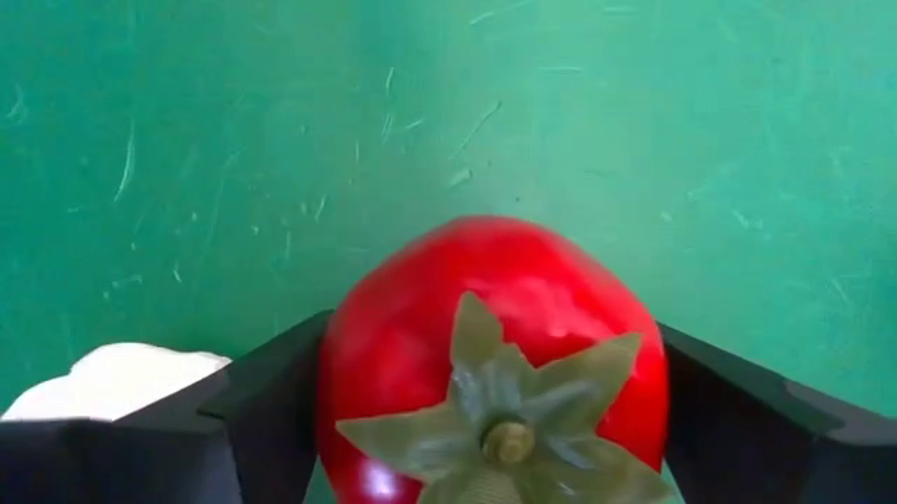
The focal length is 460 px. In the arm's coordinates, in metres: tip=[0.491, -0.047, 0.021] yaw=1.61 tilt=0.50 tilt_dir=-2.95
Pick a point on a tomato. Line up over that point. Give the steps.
Tomato: pixel (558, 300)
Spot straight below the gripper: (492, 331)
Gap right in the image ≈ 0.010 m
Gap up in the image ≈ 0.006 m
Image right, in the arm's axes = (cos(yaw), sin(yaw)) = (cos(1.61), sin(1.61)) = (-0.039, 0.999)
Image up, in the arm's axes = (-sin(yaw), cos(yaw)) = (-0.999, -0.039)
Move = gap right * image right + gap up * image up = 0.010 * (-0.039, 0.999) + 0.006 * (-0.999, -0.039) = (-0.006, 0.010) m
Goal = tip + move = (0.491, -0.047) + (-0.006, 0.010) = (0.485, -0.037) m
Length of the move = sqrt((-0.006)^2 + 0.010^2) = 0.012 m
Lined up already (within 0.02 m)? 0.012 < 0.02, so yes
